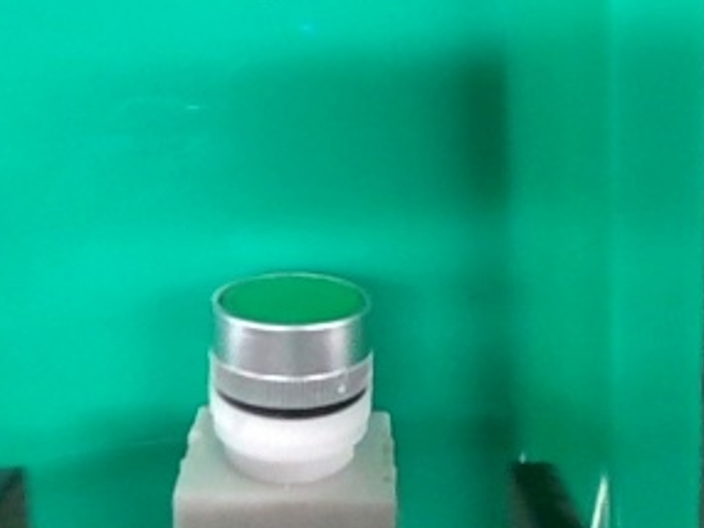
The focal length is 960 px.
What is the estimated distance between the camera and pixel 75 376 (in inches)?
7.17

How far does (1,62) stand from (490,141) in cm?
8.6

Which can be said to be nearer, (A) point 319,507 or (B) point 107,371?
(A) point 319,507

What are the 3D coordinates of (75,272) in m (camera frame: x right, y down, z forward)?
(-0.051, 0.001, 0.175)

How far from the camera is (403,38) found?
16.0cm

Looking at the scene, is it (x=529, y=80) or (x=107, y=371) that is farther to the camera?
(x=107, y=371)

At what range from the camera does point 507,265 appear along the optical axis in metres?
0.172

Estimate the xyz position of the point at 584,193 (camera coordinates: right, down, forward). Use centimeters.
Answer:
(3.6, -1.1, 14.7)

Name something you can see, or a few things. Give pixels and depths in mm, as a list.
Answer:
- green button (290,447): 157 mm

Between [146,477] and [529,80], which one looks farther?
[146,477]

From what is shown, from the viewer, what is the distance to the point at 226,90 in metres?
0.163

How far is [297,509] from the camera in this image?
0.159m

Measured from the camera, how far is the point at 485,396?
0.602 ft

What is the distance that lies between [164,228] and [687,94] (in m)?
0.091

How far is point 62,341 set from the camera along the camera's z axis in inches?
7.07

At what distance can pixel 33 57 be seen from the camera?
161 mm

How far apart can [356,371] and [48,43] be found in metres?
0.076

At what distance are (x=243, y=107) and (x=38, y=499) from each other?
0.089 meters
